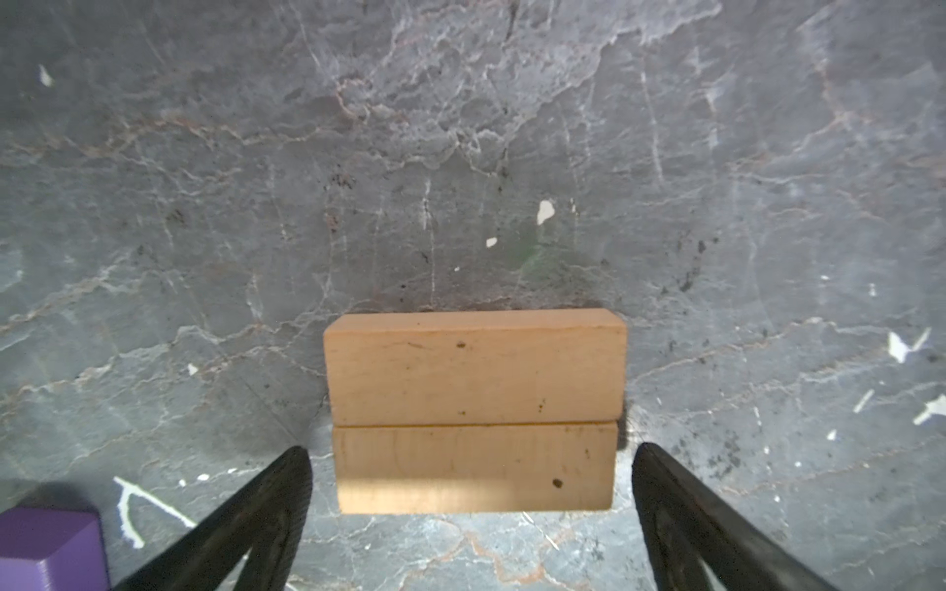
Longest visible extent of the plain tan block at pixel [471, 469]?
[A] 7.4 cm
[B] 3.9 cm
[A] 7.4 cm
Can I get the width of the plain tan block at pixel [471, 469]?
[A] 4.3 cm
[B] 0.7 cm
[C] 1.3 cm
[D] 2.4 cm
[D] 2.4 cm
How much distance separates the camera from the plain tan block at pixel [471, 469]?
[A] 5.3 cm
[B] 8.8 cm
[B] 8.8 cm
